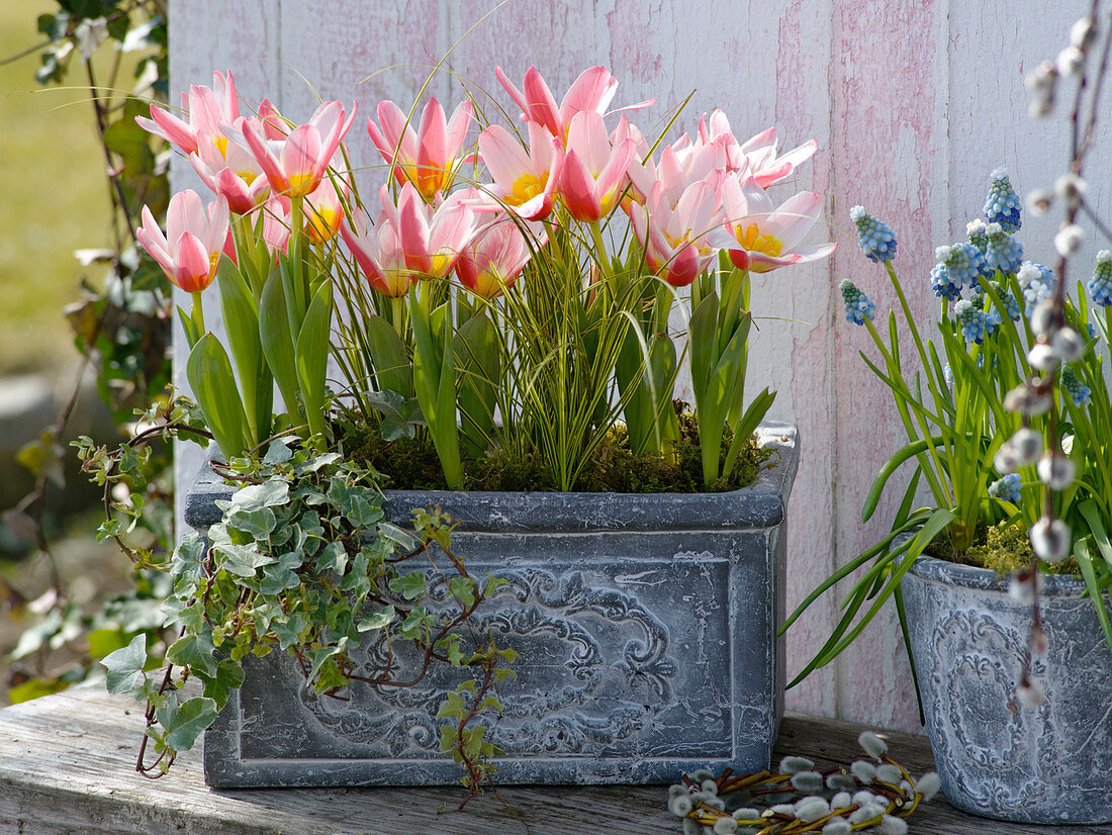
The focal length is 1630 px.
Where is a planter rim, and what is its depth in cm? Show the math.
Pixel: (581, 505)
Endpoints: (186, 515), (786, 497)
Span in the image = √((786 - 186)² + (515 - 497)²) = 600 px
Physical span ≈ 32.4 cm
Distance = focal length · physical span / span in the image = 1630 · 32.4 / 600 = 88.0 cm
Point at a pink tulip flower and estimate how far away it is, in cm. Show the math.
Pixel: (767, 226)
Endpoints: (725, 214), (834, 246)
Span in the image = √((834 - 725)² + (246 - 214)²) = 114 px
Physical span ≈ 6.1 cm
Distance = focal length · physical span / span in the image = 1630 · 6.1 / 114 = 87.2 cm
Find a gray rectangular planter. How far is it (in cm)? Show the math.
Pixel: (581, 638)
Endpoints: (208, 741), (781, 585)
Span in the image = √((781 - 208)² + (741 - 585)²) = 594 px
Physical span ≈ 32.8 cm
Distance = focal length · physical span / span in the image = 1630 · 32.8 / 594 = 90.0 cm
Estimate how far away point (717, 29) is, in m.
1.045
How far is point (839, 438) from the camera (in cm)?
104.5
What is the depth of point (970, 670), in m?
0.853
